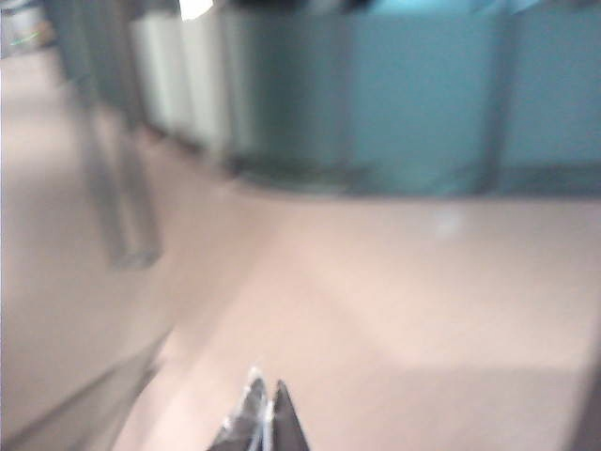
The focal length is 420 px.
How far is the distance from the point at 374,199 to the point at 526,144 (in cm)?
97.9

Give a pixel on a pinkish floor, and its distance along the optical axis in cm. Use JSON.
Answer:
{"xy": [394, 320], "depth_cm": 163.1}

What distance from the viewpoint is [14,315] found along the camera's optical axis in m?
1.678

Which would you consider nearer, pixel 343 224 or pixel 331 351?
pixel 331 351

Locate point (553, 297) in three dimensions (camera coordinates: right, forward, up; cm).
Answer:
(99.8, 174.6, -28.8)

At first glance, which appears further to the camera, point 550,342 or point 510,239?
point 510,239

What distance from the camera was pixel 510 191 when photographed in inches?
109.31

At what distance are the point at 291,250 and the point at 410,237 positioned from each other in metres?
0.642

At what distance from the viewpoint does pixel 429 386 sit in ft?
4.370

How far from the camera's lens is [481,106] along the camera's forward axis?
2537 mm

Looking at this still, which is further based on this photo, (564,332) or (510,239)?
(510,239)

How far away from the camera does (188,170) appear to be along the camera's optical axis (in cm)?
325.7

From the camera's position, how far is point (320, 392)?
1321 mm

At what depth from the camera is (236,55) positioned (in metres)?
2.594

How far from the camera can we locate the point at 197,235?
2291 mm

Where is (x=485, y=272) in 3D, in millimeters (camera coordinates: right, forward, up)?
(800, 1929, -205)

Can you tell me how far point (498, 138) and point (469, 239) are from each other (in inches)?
31.25

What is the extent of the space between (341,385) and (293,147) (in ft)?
5.718
